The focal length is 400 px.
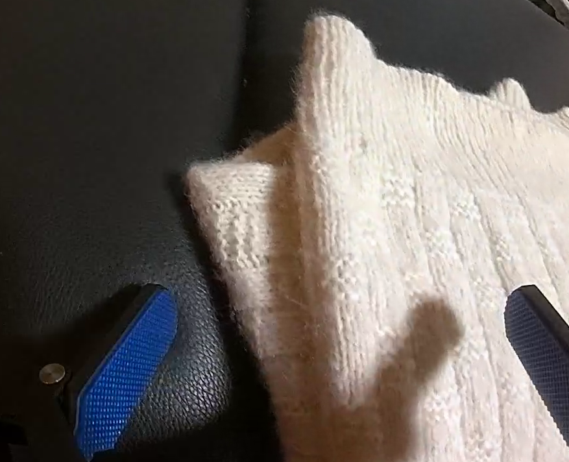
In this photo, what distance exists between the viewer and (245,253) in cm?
13.0

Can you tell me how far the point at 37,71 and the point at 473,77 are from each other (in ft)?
0.97

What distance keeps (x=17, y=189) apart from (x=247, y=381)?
109 millimetres

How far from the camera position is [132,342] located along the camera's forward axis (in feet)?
0.31

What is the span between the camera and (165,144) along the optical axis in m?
0.15

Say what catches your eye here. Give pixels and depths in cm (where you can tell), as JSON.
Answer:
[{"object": "cream knit sweater", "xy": [442, 262]}, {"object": "black table", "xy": [52, 34], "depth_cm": 15.2}]

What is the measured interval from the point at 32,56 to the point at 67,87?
29 millimetres

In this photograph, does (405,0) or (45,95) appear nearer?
(45,95)

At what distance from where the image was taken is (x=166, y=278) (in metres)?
0.14

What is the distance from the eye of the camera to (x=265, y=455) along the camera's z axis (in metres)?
0.12

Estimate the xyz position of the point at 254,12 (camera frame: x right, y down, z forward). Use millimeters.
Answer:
(-20, -123, 203)

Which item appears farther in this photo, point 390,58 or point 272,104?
point 390,58

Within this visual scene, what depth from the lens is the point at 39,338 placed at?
111 millimetres

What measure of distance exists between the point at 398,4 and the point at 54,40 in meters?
0.25

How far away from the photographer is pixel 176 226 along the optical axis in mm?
145

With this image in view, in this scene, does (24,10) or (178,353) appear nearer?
(178,353)

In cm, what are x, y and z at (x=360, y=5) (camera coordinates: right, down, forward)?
(5.1, -15.8, 24.6)

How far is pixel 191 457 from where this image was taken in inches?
4.45
